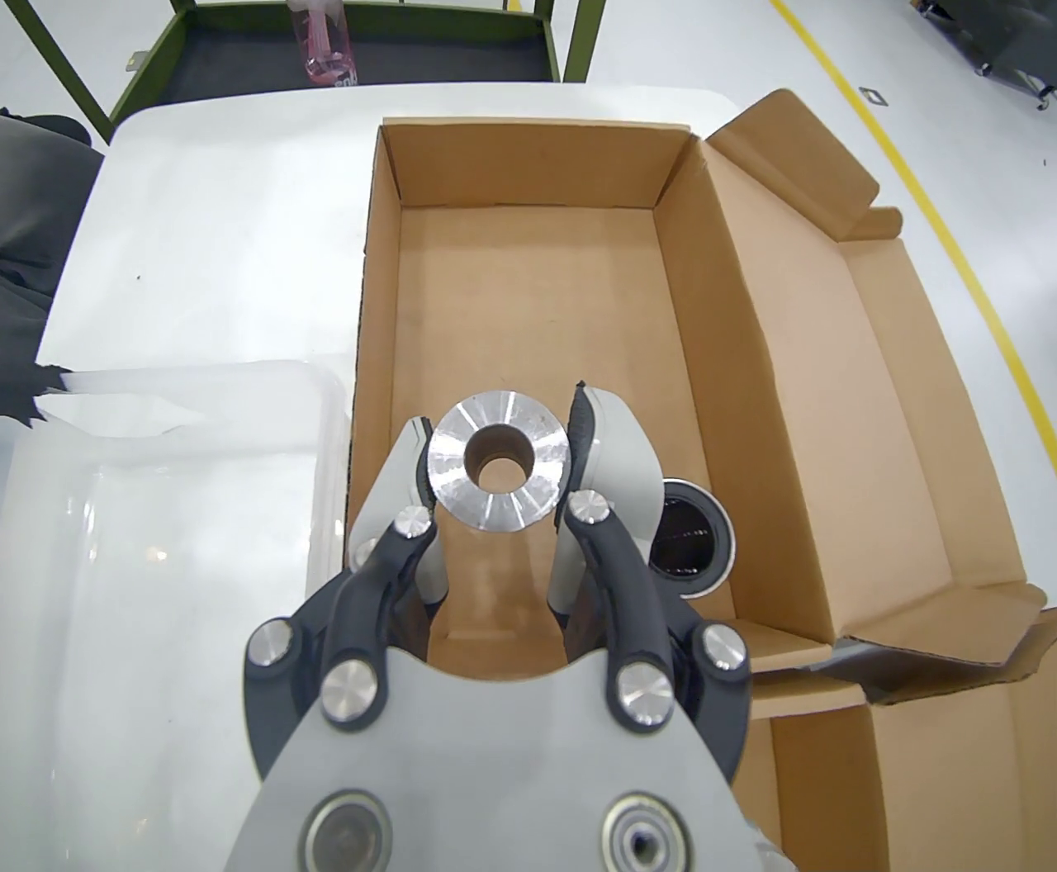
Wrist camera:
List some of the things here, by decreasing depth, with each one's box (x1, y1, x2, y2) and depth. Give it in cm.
1. green metal cart: [5, 0, 604, 142]; 62.4 cm
2. clear plastic bottle: [287, 0, 358, 86]; 50.9 cm
3. cardboard box: [348, 92, 1045, 677]; 21.5 cm
4. black cylindrical part: [649, 479, 736, 599]; 17.9 cm

